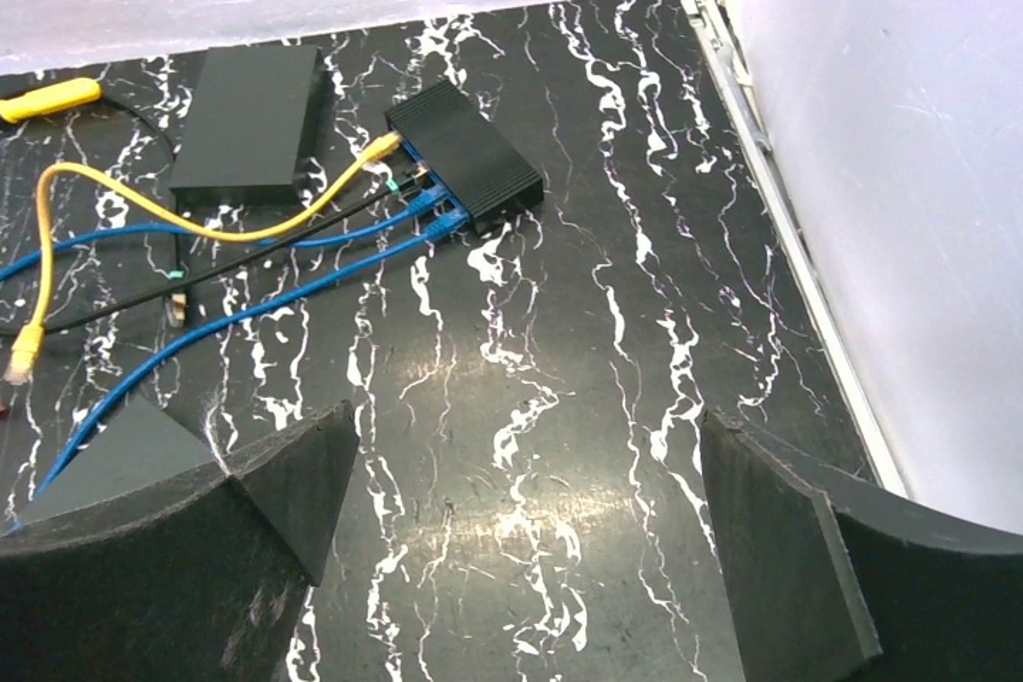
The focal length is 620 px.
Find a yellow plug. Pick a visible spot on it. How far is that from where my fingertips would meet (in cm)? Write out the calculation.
Where the fingertips would meet: at (522, 420), depth ≈ 14.9 cm
Yellow plug: at (29, 340), depth ≈ 42.2 cm
Forward = object depth − fingertip depth = 42.2 − 14.9 = 27.3 cm
Right of the fingertips ≈ -35.7 cm
Down from the fingertips ≈ -2.2 cm
Straight-line distance = √(forward² + right² + down²) = √(27.3² + (-35.7)² + (-2.2)²) = 45.0 cm
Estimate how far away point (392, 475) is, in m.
0.420
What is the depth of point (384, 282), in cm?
48.1
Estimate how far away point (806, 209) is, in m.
0.511
